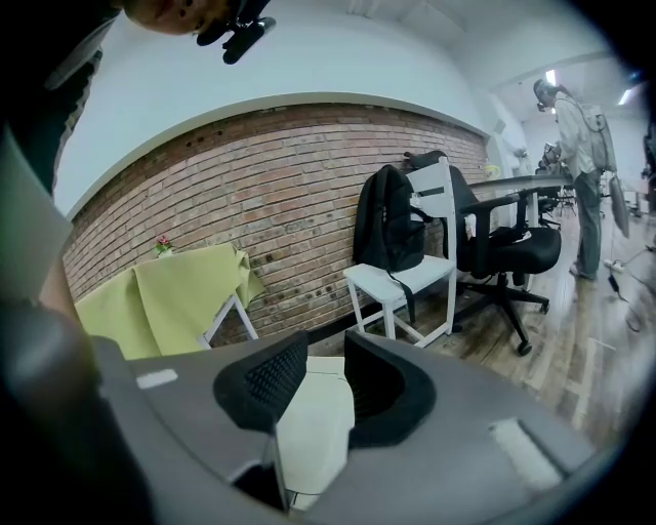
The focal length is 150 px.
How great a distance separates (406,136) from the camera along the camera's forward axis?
36.50 inches

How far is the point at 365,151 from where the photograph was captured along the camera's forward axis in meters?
0.856

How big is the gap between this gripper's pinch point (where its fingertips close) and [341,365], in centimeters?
28.4

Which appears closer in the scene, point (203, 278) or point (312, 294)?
point (203, 278)

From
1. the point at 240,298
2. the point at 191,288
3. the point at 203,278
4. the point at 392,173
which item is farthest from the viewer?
the point at 240,298

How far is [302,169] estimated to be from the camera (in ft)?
2.535

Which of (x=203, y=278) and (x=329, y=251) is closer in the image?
(x=203, y=278)

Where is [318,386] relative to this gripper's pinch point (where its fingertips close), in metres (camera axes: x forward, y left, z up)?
(0.161, 0.015, -0.219)

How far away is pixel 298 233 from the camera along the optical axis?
0.819 m

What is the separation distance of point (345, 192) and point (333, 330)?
2.857ft

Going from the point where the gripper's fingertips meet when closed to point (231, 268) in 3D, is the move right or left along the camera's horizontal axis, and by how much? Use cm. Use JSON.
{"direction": "left", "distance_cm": 42.2}

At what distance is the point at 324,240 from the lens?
2.841ft

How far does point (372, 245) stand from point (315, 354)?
711mm

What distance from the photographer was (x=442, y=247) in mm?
1155

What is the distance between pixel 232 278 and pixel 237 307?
0.567ft

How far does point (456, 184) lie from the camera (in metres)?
0.800

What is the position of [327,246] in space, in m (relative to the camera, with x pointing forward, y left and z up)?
(0.875, 0.008, 0.056)

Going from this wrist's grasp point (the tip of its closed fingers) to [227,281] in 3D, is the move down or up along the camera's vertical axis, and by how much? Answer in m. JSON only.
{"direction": "down", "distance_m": 0.043}

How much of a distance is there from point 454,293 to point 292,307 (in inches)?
33.76

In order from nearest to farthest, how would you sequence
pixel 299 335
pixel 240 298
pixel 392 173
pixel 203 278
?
pixel 299 335 → pixel 203 278 → pixel 392 173 → pixel 240 298

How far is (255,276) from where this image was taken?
0.762 meters

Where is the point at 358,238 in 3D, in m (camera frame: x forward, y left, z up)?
(0.811, -0.157, 0.097)

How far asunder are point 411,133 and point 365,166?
58.6cm

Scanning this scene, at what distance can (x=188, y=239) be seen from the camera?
0.646 m

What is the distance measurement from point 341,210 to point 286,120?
626 millimetres

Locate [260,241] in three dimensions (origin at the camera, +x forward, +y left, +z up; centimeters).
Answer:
(76.7, 35.5, 7.9)
